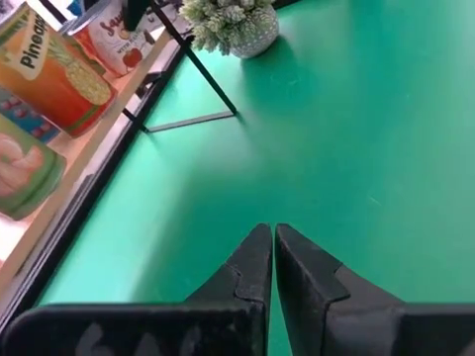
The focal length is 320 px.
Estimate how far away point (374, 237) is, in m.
0.25
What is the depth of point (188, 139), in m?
0.49
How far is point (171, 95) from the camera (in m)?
0.61
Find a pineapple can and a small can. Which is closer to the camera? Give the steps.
Pineapple can: pixel (28, 58), depth: about 24.8 cm
Small can: pixel (8, 99), depth: about 28.3 cm
Depths: 24.8 < 28.3
Answer: pineapple can
